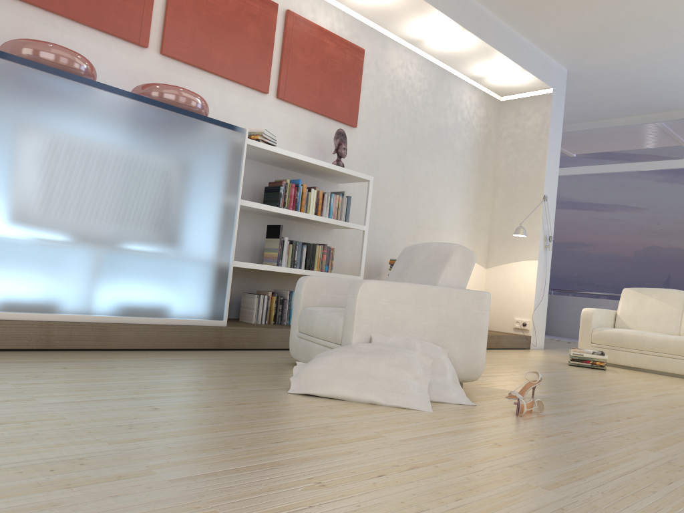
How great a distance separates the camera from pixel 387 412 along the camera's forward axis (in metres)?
2.57

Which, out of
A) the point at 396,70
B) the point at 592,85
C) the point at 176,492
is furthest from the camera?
the point at 592,85

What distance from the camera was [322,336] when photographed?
333cm

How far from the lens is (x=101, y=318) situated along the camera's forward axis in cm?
350

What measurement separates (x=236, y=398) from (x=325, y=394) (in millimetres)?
427

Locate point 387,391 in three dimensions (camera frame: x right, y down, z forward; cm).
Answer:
(21, 62, 273)

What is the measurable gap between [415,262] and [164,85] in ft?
6.56

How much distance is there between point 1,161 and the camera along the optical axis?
310 cm

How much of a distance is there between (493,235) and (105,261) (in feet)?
17.7

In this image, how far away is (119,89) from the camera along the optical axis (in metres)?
3.53

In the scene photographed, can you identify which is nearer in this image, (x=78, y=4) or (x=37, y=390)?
(x=37, y=390)

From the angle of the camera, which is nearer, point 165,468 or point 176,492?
point 176,492

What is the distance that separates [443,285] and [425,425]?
3.89ft

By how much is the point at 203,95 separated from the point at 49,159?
66.6 inches

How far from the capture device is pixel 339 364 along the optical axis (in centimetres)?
284

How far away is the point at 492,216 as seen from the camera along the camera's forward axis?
25.4 feet

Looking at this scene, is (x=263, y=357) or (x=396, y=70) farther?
(x=396, y=70)

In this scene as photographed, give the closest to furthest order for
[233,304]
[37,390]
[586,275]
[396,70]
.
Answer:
1. [37,390]
2. [233,304]
3. [396,70]
4. [586,275]

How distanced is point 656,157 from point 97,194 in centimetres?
1367

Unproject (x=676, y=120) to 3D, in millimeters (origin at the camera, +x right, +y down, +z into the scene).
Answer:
(4952, -2009, 8756)

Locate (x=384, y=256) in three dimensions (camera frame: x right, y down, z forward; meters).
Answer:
(0.45, 0.00, 6.30)

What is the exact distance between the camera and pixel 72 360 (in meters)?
3.06

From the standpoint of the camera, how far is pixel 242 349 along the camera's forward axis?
13.9 feet
